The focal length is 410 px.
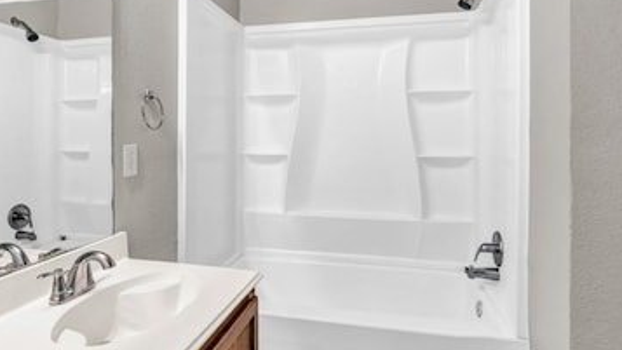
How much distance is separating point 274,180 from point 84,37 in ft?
5.46

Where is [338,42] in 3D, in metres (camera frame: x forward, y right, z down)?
(2.62, 0.16, -0.87)

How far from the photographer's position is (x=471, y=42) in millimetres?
2464

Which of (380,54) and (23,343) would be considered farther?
(380,54)

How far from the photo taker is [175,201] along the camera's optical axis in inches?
72.1

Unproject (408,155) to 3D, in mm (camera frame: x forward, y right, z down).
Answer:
(2601, 586, -133)

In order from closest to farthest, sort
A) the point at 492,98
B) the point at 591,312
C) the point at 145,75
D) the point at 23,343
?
the point at 23,343, the point at 591,312, the point at 145,75, the point at 492,98

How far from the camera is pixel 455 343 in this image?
1.66m

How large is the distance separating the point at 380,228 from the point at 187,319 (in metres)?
1.85

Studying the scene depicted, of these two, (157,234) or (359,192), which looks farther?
(359,192)

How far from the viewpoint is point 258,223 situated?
275 centimetres

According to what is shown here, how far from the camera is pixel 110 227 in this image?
4.49ft

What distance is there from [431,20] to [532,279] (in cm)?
154

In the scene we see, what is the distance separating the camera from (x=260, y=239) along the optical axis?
2757 millimetres

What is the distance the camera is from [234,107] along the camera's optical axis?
8.24 ft

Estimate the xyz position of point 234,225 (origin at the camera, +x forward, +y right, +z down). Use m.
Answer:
(2.54, -0.50, 0.31)

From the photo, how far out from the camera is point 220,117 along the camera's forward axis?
2.27 metres

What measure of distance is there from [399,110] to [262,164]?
3.16 feet

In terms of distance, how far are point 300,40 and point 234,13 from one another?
50cm

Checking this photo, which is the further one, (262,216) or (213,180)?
(262,216)

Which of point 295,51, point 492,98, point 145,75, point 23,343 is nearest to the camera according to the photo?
point 23,343

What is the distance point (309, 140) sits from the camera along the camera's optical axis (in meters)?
2.71

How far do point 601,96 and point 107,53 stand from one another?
5.08 ft
